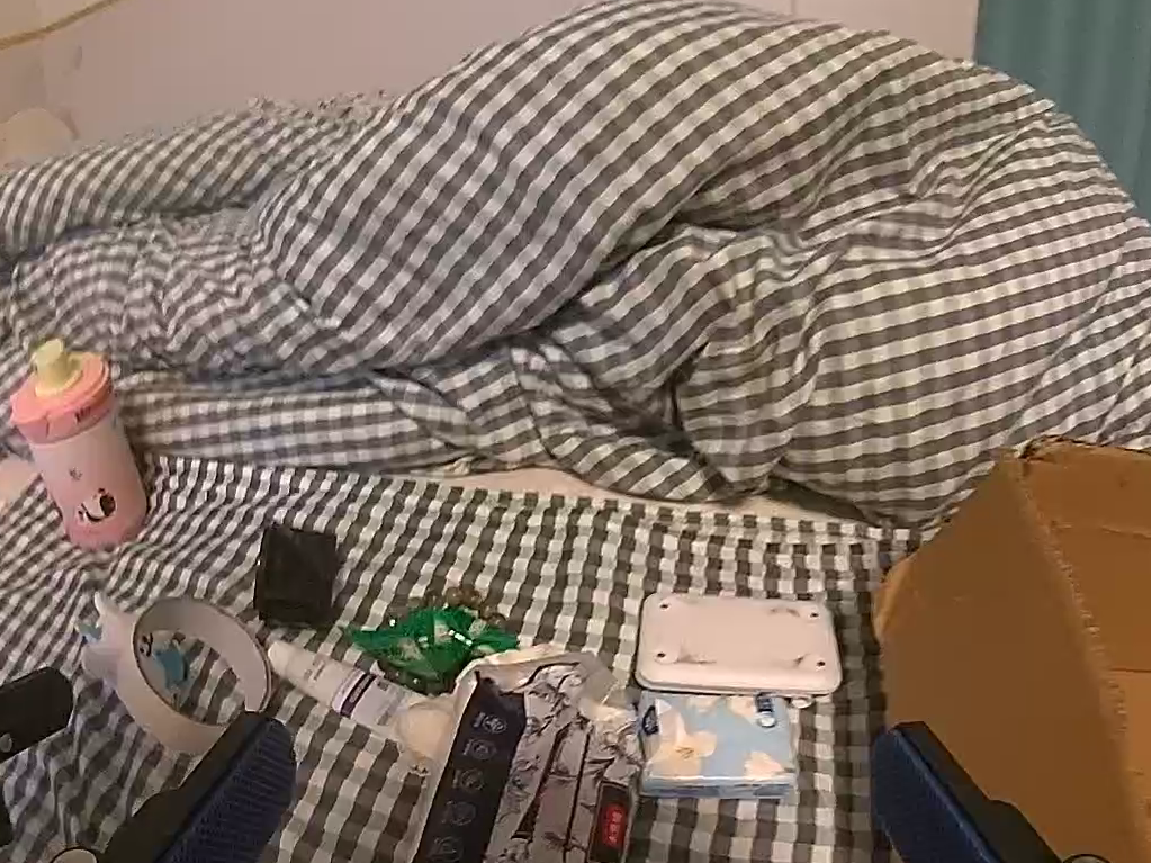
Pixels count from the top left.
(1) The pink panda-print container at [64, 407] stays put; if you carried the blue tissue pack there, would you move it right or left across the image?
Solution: Left.
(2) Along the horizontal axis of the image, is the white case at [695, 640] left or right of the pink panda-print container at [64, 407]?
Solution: Right.
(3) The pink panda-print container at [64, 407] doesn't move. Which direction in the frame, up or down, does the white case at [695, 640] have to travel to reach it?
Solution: Up.
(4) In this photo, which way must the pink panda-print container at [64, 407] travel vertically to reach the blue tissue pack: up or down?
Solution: Down.
